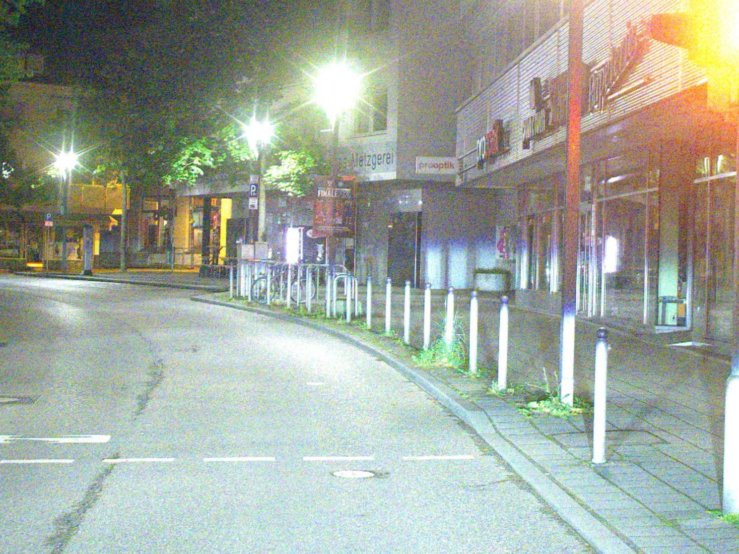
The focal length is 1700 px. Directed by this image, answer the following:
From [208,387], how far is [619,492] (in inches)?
331

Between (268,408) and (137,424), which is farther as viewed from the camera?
(268,408)

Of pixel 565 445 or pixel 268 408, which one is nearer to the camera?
pixel 565 445

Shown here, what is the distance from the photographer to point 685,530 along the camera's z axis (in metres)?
8.88

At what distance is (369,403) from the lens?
16.3m

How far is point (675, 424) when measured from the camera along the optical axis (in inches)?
542

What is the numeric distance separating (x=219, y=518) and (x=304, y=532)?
63 cm

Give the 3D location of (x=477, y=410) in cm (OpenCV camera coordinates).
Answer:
(93, 114, 1467)

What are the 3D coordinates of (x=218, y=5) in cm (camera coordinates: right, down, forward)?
(-447, -798, 5015)

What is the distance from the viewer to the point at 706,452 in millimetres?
12017

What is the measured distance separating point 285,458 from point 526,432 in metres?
2.19

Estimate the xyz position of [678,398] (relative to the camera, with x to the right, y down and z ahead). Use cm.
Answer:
(293, 114, 1618)

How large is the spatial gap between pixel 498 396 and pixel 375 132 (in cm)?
3754

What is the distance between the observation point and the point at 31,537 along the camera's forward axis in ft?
29.2

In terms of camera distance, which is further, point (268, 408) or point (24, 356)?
point (24, 356)

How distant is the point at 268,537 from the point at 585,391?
26.2 feet

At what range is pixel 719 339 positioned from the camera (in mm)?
23288

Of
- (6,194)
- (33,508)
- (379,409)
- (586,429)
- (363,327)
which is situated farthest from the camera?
(6,194)

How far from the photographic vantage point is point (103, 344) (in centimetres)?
2523

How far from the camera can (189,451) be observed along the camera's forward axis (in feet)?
41.2

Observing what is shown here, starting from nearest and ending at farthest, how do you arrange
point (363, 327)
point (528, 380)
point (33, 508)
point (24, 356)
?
point (33, 508) < point (528, 380) < point (24, 356) < point (363, 327)

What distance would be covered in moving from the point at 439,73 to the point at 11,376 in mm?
32739

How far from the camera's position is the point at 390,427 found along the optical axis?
557 inches
